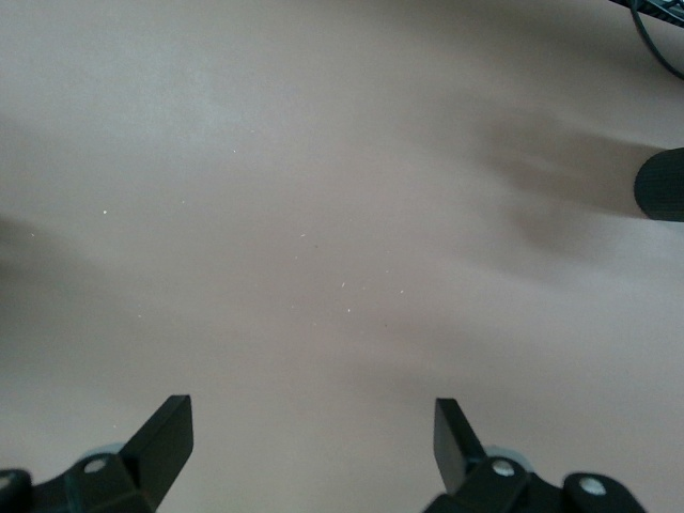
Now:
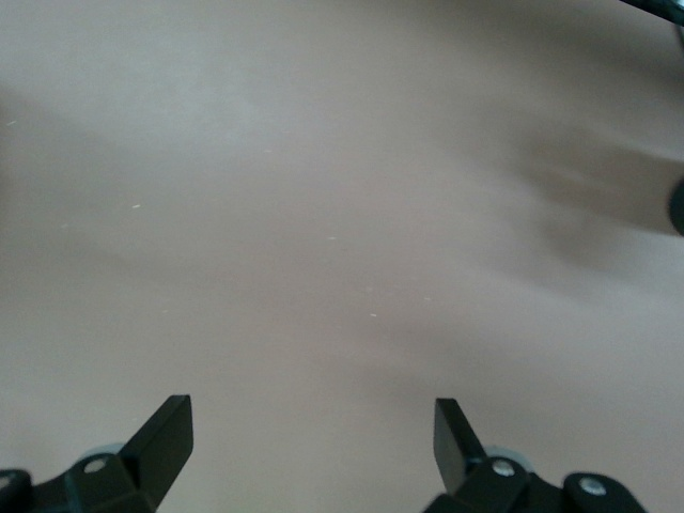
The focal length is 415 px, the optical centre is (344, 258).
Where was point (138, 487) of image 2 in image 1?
on the gripper
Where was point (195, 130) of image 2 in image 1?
[160, 133]
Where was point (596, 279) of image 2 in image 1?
[568, 265]
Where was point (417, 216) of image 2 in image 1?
[387, 210]
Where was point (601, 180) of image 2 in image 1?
[567, 166]
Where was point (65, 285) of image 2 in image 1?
[36, 295]
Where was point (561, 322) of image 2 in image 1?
[536, 309]
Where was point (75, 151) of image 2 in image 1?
[39, 158]
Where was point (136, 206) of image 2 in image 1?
[104, 212]
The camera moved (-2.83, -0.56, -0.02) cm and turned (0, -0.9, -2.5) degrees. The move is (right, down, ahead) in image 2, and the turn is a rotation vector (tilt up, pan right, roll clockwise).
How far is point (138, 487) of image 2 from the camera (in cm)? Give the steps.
Same point in image 1: it moves with the camera, so can't triangulate
Depth ≈ 11.4 cm
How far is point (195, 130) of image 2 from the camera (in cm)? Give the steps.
Same point in image 1: (160, 133)
Lens distortion: small
With the camera's turn undone = (160, 133) rotated by (0, 0.9, 2.5) degrees = (173, 126)
Parallax in x = 173 - 195 = -22 px
Pixels from centre = 173 - 344 = -171 px
Depth = (focal length * move right - pixels from centre * move ahead) / parallax = (415 * (-2.83) - (-171) * (-0.02)) / (-22) = (-1174.45 - 3.42) / (-22) = -1177.87 / (-22) = 53.5 cm
